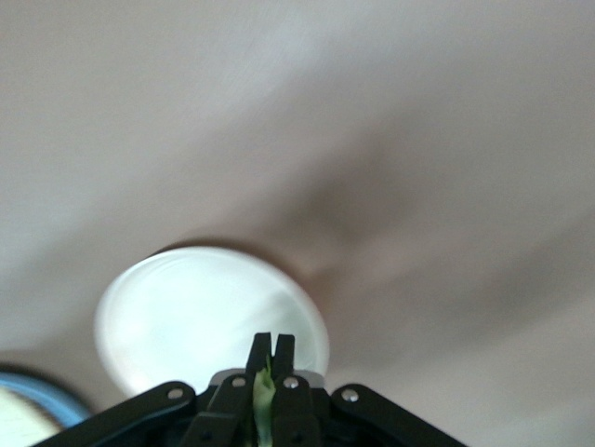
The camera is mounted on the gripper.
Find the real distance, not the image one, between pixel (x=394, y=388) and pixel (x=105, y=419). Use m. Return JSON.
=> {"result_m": 0.31}
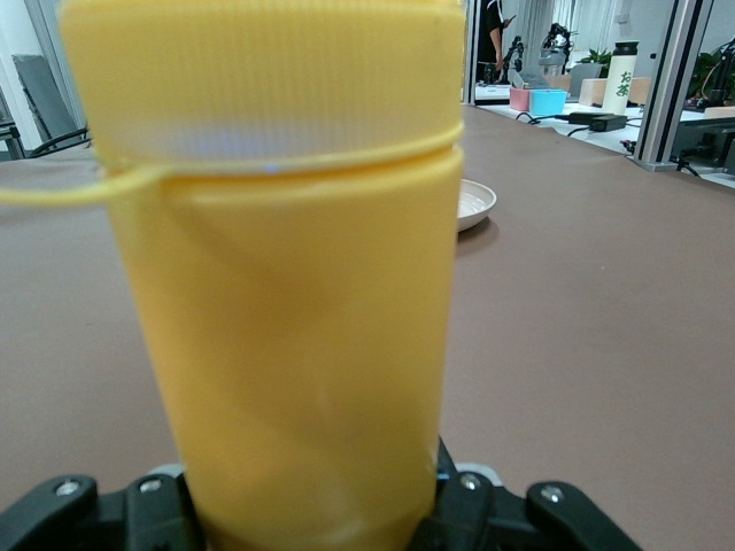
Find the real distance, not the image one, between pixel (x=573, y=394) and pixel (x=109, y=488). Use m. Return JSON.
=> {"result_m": 0.23}
